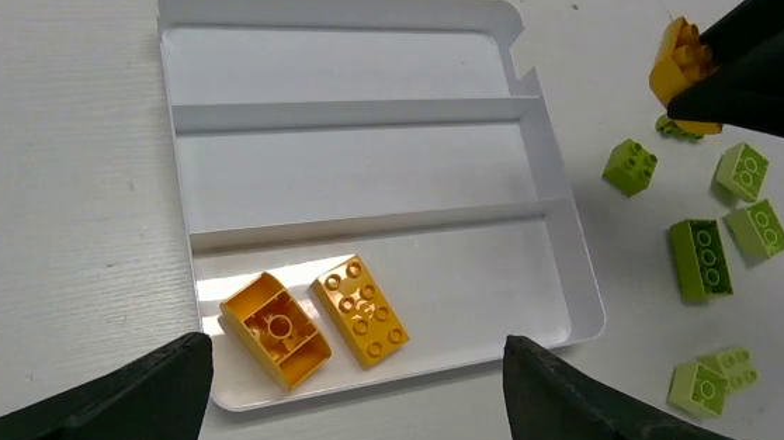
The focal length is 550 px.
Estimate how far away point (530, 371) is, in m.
0.12
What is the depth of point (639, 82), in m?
0.49
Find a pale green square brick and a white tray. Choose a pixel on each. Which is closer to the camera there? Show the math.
Pale green square brick: at (755, 224), depth ≈ 46.7 cm
White tray: at (367, 125), depth ≈ 39.6 cm
Compare the depths: 39.6 < 46.7
Closer: white tray
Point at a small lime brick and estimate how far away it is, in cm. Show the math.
Location: (630, 167)
Edges: (612, 154), (649, 181)
Apparent span = √((649 - 612)² + (181 - 154)²) = 46 px
Physical span ≈ 3.7 cm
Depth = focal length × physical span / apparent span = 550 × 3.7 / 46 = 44.2 cm
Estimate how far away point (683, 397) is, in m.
0.41
